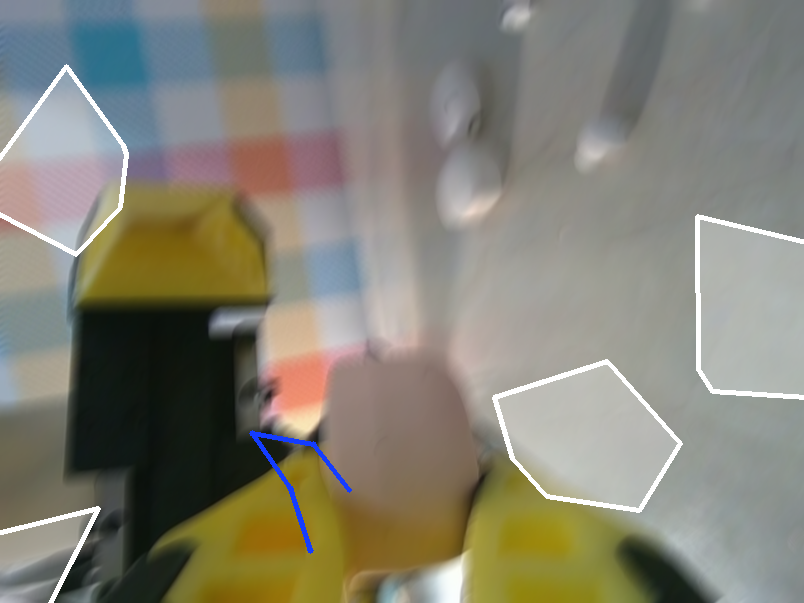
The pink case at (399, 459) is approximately 26 millimetres in width.
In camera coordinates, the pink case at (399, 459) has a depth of 81 millimetres.
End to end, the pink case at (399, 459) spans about 37 millimetres.
